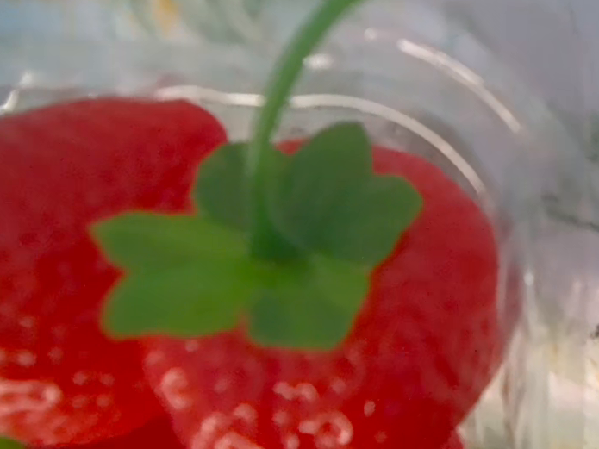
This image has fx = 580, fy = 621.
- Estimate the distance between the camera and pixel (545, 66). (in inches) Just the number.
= 3.7
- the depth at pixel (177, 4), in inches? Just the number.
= 5.6
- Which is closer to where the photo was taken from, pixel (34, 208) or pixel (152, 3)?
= pixel (34, 208)
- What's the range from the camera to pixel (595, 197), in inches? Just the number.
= 3.8
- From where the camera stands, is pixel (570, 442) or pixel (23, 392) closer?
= pixel (23, 392)
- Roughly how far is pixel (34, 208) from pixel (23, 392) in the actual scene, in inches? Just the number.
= 0.9
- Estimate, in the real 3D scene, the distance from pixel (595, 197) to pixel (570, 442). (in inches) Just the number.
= 2.3
